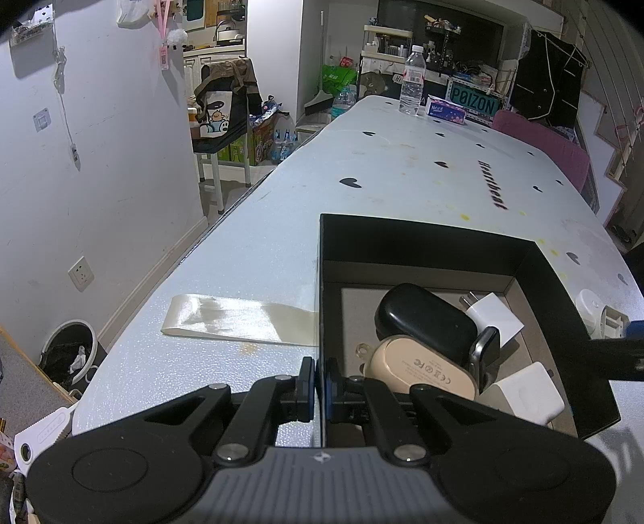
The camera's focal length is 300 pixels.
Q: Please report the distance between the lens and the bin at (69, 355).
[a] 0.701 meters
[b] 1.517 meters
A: [a] 0.701 meters
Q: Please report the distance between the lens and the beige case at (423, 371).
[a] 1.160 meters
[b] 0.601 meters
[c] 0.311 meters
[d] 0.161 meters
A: [d] 0.161 meters
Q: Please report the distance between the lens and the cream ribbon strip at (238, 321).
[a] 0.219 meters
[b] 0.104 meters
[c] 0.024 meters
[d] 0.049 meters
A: [a] 0.219 meters
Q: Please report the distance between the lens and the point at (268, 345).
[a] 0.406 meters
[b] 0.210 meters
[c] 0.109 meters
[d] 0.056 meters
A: [b] 0.210 meters
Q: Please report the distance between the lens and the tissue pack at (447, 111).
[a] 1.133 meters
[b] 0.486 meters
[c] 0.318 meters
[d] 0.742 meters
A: [d] 0.742 meters
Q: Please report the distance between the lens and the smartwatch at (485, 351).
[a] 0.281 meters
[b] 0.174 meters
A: [b] 0.174 meters
